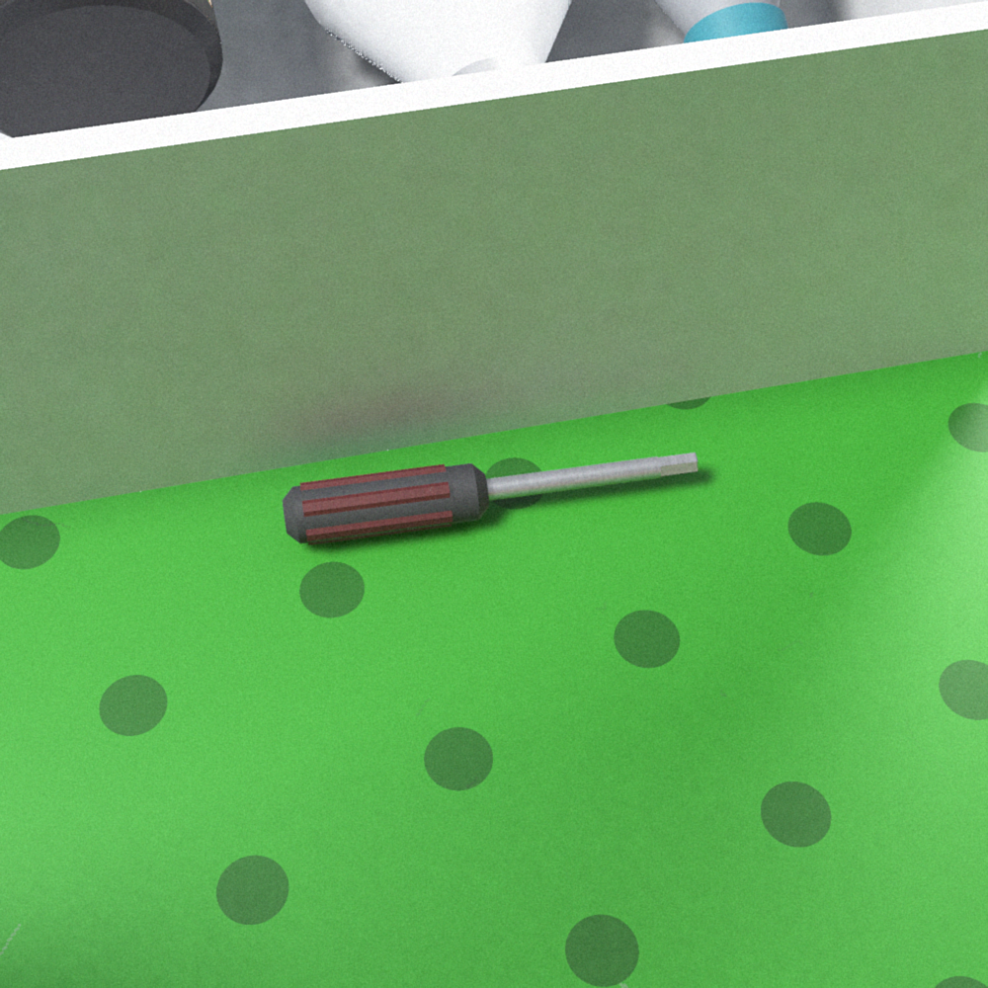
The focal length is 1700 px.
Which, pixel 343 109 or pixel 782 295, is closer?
pixel 343 109

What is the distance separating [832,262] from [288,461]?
0.489 feet

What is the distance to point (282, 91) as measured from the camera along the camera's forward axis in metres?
0.523

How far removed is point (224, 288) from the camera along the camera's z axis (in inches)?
15.26

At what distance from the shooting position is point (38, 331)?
0.386 meters

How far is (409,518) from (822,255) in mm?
122

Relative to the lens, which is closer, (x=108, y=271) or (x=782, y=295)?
(x=108, y=271)

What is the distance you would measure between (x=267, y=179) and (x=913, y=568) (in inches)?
7.52

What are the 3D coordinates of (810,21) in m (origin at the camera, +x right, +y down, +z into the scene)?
(0.101, -0.150, 0.542)

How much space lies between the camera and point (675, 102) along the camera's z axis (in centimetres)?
36.8

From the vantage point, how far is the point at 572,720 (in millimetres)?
409

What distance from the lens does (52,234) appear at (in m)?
0.362

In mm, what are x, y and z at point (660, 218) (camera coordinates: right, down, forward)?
(39, -64, 398)

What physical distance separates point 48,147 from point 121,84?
9.2 cm

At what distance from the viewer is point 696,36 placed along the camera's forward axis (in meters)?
0.482

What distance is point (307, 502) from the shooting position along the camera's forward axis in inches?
16.73

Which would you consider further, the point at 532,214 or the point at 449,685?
the point at 449,685
